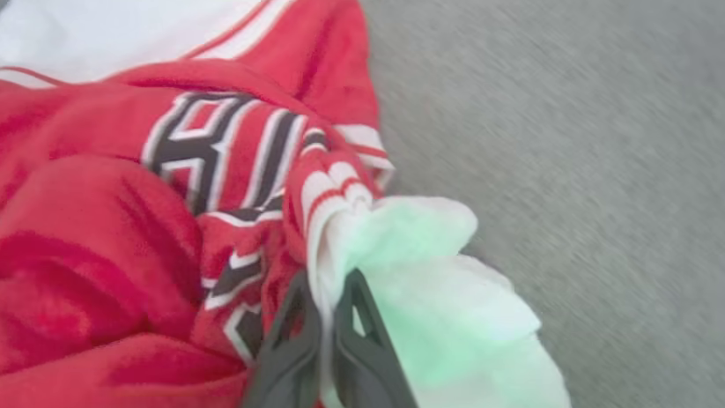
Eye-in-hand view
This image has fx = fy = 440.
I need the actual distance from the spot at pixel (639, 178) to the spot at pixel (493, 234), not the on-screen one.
The distance is about 68 mm.
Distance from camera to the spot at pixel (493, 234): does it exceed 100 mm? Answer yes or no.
yes
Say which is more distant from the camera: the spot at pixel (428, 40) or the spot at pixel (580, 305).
Probably the spot at pixel (428, 40).
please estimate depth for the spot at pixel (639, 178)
Around 187 mm.
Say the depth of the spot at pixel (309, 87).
The camera is 176 mm from the spot at pixel (309, 87).
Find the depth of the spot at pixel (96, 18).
Maybe 185 mm.
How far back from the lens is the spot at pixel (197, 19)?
Around 187 mm.
